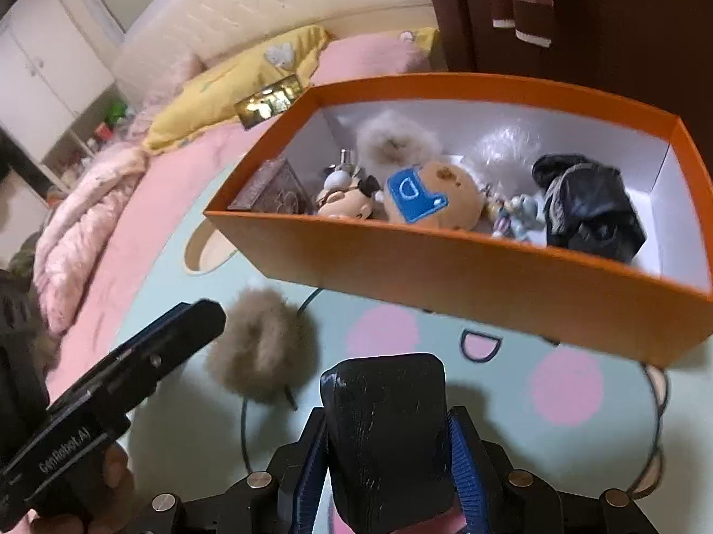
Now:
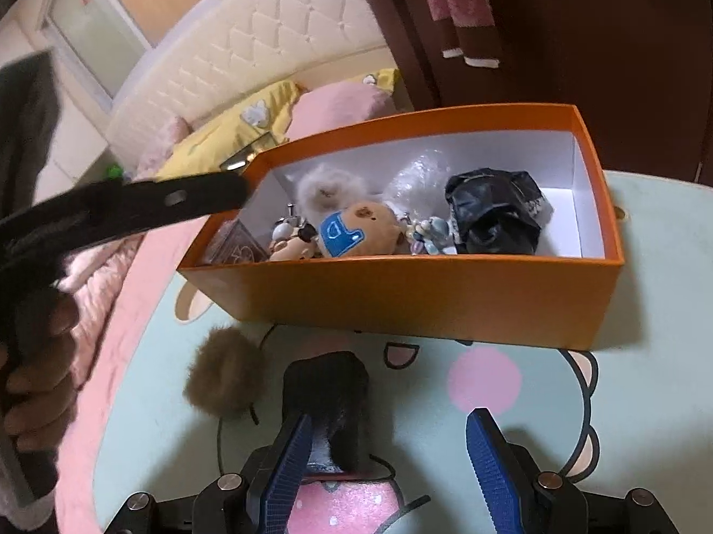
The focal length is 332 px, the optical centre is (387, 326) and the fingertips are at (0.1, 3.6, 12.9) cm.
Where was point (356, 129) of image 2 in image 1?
[425, 79]
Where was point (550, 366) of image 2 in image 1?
[629, 379]
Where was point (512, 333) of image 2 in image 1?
[602, 341]
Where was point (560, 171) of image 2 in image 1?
[646, 176]
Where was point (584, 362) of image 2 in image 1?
[660, 379]
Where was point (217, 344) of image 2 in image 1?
[250, 309]
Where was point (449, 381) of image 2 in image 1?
[531, 383]
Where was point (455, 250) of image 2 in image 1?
[545, 238]
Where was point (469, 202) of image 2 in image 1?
[584, 193]
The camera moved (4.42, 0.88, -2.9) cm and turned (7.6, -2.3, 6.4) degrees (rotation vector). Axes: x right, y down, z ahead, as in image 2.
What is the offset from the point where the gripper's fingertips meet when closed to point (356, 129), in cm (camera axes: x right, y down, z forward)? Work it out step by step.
Same point in image 1: (425, 79)
Lens distortion: too large to triangulate
Depth by eye ≈ 20.1 cm
Right of the camera ≈ -2.2 cm
Down from the camera ≈ -13.7 cm
From the fingertips = (right, down, depth) - fingertips = (-2.2, -13.7, 20.1) - (0.1, 3.6, 12.9) = (-2.3, -17.3, 7.2) cm
Between the fingers? no
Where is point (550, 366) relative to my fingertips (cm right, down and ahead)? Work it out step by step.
Same point in image 1: (629, 379)
Lens distortion: too large to triangulate
Depth by eye ≈ 14.7 cm
Right of the camera ≈ 8.0 cm
Down from the camera ≈ 2.0 cm
From the fingertips = (right, down, depth) - fingertips = (8.0, 2.0, 14.7) - (0.1, 3.6, 12.9) = (7.9, -1.6, 1.8) cm
Between the fingers? no
